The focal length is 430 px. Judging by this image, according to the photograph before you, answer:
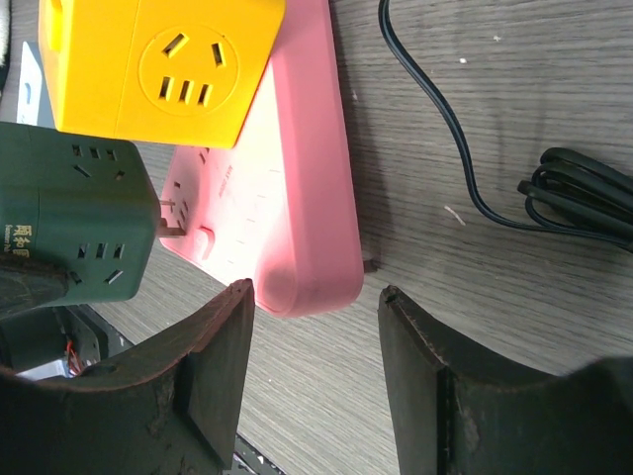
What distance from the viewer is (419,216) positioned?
0.519 ft

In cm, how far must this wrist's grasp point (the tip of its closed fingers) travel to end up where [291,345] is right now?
8.5

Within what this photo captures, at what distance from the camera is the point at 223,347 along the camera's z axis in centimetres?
10.4

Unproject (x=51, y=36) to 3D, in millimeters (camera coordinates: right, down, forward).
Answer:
(-72, -54, 116)

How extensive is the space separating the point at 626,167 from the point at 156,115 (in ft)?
0.449

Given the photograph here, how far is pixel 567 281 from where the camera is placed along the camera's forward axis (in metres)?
0.127

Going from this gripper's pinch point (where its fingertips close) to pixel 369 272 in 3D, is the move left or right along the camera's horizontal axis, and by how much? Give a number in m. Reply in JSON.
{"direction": "right", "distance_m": 0.023}

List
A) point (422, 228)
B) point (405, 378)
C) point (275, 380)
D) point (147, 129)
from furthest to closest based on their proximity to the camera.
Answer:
point (275, 380), point (422, 228), point (147, 129), point (405, 378)

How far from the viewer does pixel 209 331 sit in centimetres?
9.9

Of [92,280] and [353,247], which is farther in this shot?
[92,280]

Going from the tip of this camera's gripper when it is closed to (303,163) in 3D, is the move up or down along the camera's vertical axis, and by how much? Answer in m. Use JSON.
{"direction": "up", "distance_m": 0.044}

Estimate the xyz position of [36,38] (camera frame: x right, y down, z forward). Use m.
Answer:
(-0.262, -0.186, 0.402)

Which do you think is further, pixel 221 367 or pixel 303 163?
pixel 303 163

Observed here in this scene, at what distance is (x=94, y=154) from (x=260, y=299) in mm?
91

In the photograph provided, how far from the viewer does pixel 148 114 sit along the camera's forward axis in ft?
0.441

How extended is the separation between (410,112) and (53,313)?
46.3 cm

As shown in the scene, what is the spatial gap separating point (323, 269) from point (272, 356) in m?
0.116

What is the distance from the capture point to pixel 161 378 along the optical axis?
0.223 feet

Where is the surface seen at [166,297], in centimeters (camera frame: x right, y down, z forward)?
(-11.0, 4.4, 31.4)

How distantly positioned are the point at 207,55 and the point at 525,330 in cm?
13.3

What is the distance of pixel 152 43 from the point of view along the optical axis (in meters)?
0.119

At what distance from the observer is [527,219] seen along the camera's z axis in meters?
0.132

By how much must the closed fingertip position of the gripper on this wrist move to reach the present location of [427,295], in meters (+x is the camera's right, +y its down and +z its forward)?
(0.043, 0.002, 0.013)

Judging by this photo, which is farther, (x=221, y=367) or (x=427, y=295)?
(x=427, y=295)

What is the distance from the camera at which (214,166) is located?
6.95 inches

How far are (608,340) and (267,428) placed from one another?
0.195 metres

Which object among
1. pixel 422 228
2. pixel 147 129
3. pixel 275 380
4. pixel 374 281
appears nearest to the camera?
pixel 147 129
